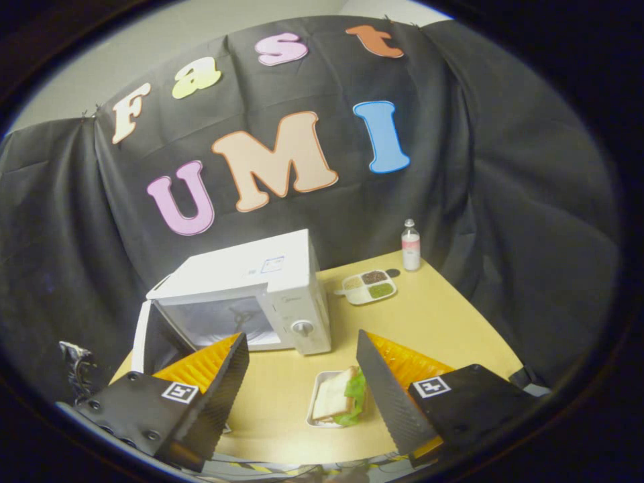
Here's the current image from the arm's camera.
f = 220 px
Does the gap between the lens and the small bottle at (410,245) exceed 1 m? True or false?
False.
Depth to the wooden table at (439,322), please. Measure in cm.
I'd say 44 cm.
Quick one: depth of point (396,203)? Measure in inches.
Its depth is about 29 in.
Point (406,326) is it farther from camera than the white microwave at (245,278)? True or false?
True.
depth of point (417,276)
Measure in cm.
About 63 cm.
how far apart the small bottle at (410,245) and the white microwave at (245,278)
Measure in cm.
Around 49 cm.
